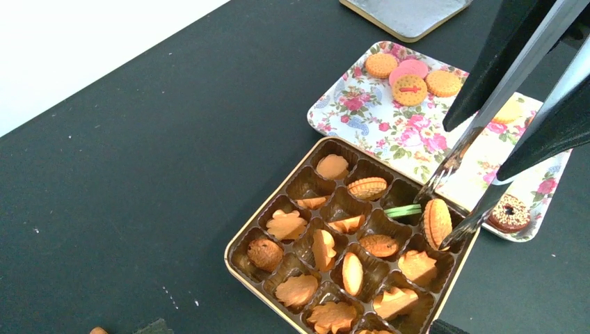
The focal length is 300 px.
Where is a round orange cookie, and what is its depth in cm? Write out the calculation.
Location: (410, 90)
Edge pixels: (392, 90), (427, 90)
Apparent size = 427 - 392 = 35 px
Real size: about 4.7 cm
Depth = focal length * real size / apparent size = 300 * 4.7 / 35 = 40.3 cm
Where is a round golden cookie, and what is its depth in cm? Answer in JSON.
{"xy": [380, 62], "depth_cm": 45.6}
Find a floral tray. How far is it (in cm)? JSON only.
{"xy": [398, 131], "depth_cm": 40.0}
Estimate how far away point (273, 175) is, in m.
0.381
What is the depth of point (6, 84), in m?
0.429
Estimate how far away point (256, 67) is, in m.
0.487
